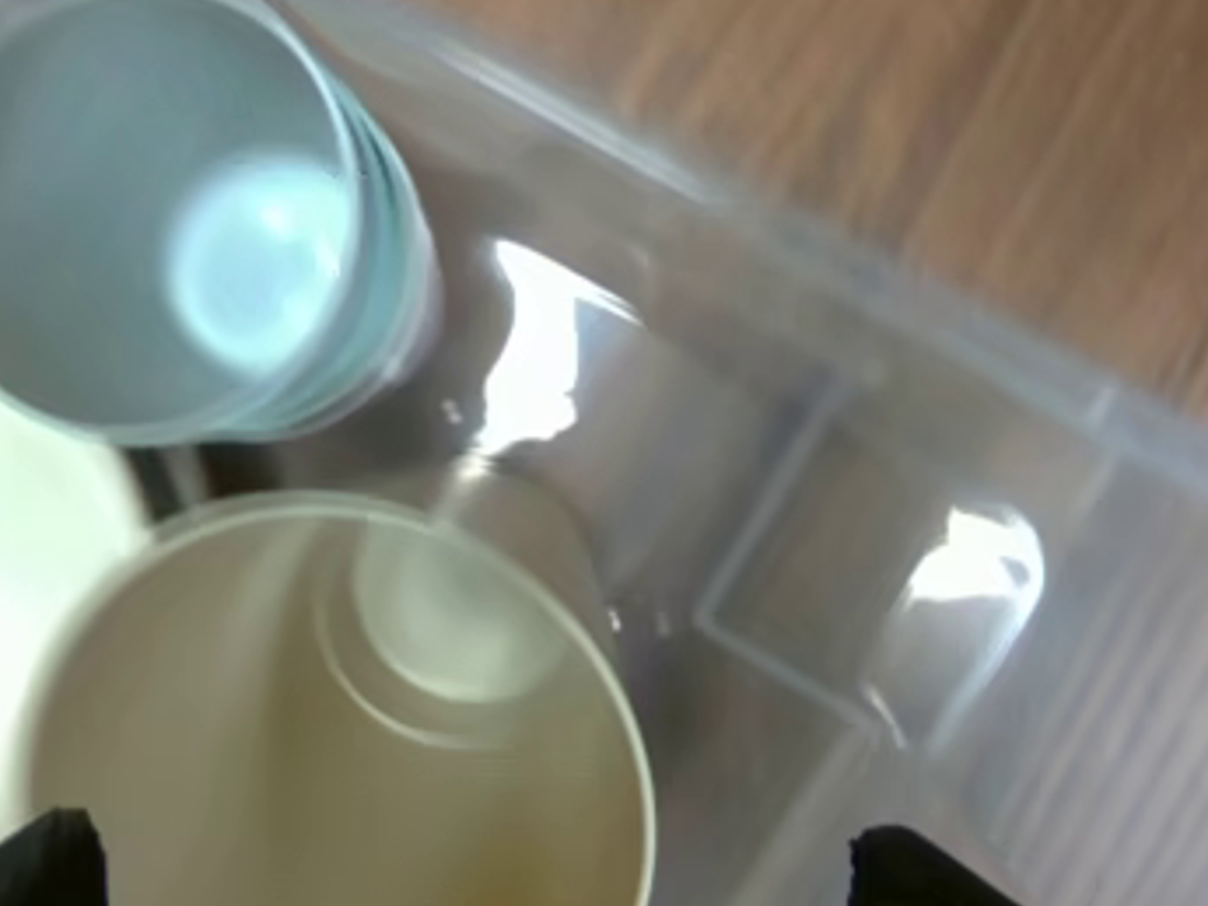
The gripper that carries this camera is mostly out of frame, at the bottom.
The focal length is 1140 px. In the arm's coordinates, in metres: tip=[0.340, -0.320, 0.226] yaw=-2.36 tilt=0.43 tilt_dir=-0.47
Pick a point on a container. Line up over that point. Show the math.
Container: pixel (1006, 627)
Spot straight below the gripper: (596, 539)
Gap right in the image ~ 0.113 m
Gap up in the image ~ -0.021 m
Image right, in the arm's axes = (cos(yaw), sin(yaw)) = (cos(-2.36), sin(-2.36)) = (-0.710, -0.704)
Image up, in the arm's axes = (-sin(yaw), cos(yaw)) = (0.704, -0.710)
Move = gap right * image right + gap up * image up = 0.113 * (-0.710, -0.704) + (-0.021) * (0.704, -0.710) = (-0.095, -0.065) m
Target = tip + move = (0.340, -0.320) + (-0.095, -0.065) = (0.245, -0.385) m
Length of the move = sqrt((-0.095)**2 + (-0.065)**2) = 0.115 m
Already lined up (within 0.02 m)? 0.115 >= 0.02, so no
